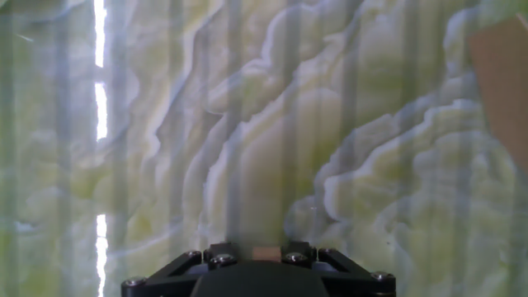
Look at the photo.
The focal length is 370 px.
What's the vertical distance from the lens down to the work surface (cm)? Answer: 25.9 cm.
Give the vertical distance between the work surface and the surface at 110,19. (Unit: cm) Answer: 0.0 cm.
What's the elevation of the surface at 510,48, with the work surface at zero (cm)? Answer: 3.5 cm.
